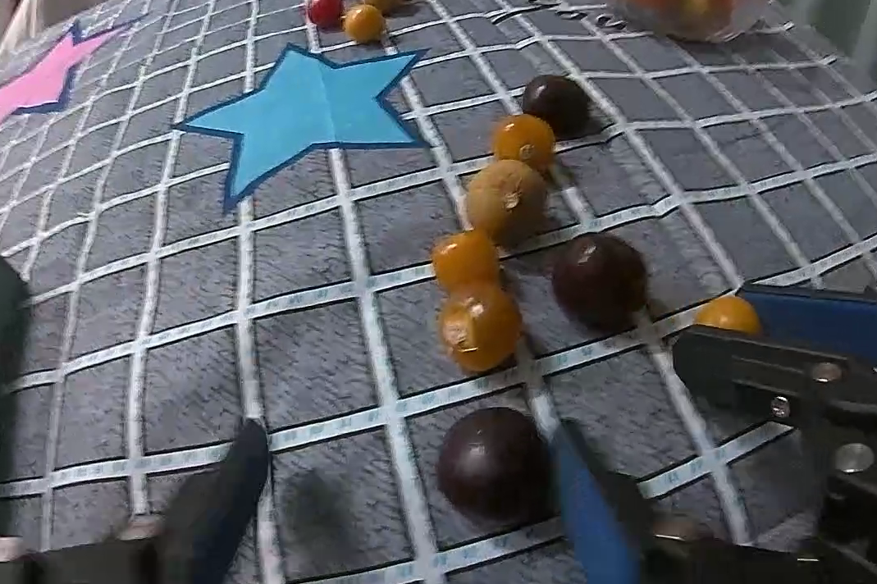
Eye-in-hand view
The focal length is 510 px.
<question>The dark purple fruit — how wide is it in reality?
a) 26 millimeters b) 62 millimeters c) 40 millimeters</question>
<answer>a)</answer>
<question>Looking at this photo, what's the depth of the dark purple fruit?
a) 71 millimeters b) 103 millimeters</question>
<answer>b)</answer>
